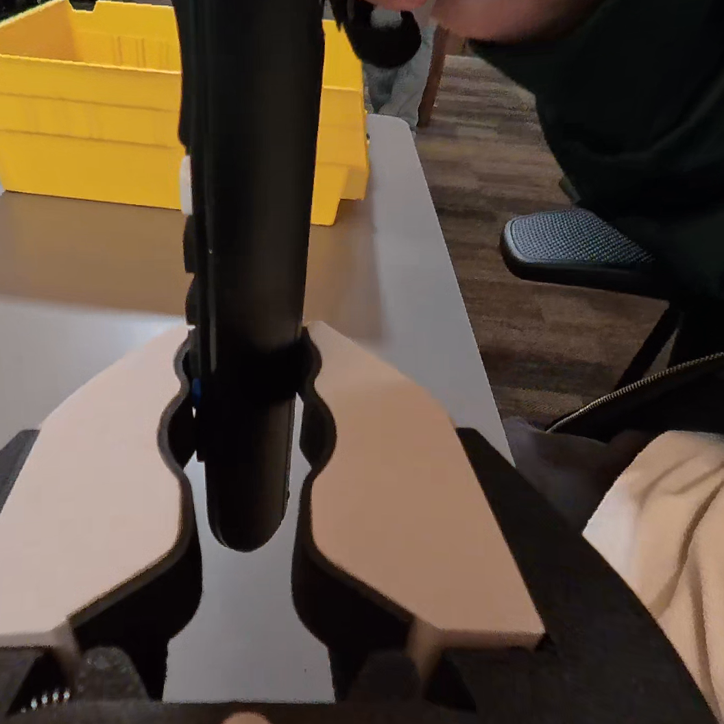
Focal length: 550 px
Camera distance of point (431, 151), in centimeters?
267.8 centimeters.

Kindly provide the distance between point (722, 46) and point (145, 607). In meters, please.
Somewhere around 0.288 meters.

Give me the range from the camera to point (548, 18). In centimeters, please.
It's roughly 23.5 centimeters from the lens.

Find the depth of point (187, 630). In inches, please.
Close to 7.3 inches.

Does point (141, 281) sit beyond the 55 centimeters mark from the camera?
No

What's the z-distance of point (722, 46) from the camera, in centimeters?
Maybe 24.8 centimeters.

